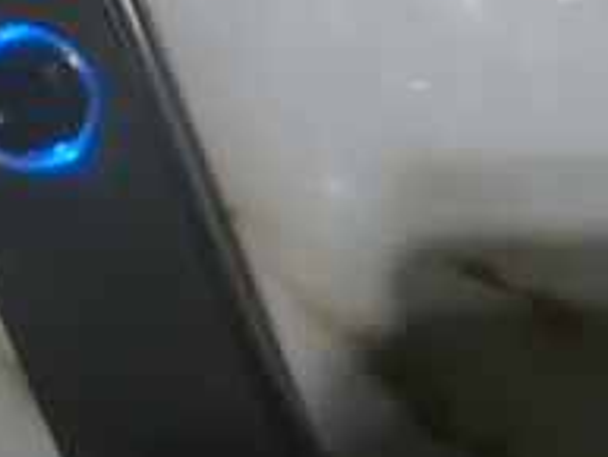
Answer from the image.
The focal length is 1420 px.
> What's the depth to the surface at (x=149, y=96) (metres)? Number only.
0.37
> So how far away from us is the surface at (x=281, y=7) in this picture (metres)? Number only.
0.41
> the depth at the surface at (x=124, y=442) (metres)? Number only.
0.38
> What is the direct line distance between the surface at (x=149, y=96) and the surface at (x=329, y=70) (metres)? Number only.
0.07
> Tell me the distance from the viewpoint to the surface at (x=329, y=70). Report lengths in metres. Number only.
0.42
